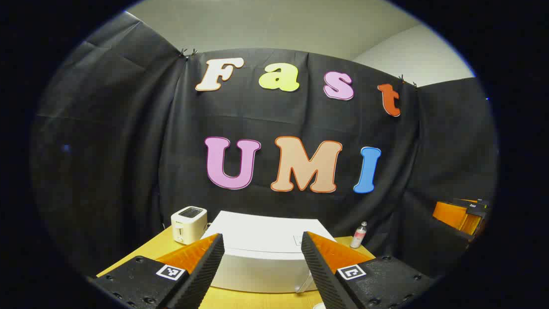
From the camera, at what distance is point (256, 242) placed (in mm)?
348

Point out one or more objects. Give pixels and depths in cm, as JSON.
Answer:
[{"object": "shut white microwave", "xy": [263, 259], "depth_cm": 28.0}]

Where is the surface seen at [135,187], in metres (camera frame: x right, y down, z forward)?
(-0.730, 0.188, 0.580)

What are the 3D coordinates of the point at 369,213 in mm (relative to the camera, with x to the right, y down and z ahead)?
(545, 361, 724)

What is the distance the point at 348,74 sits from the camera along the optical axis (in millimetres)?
836

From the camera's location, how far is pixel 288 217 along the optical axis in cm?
75.0

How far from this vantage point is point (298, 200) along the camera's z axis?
2.461 feet

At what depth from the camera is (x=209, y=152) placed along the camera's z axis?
79.1 cm

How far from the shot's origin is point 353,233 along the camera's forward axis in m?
0.73

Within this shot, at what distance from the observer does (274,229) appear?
440mm

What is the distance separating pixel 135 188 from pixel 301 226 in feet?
2.75

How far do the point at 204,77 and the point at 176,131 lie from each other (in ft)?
1.42

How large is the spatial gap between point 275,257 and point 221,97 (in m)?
0.88

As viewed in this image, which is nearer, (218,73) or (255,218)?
(255,218)

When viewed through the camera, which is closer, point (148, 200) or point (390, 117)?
point (148, 200)

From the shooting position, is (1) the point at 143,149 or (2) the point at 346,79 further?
(2) the point at 346,79

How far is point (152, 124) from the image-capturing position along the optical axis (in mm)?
684
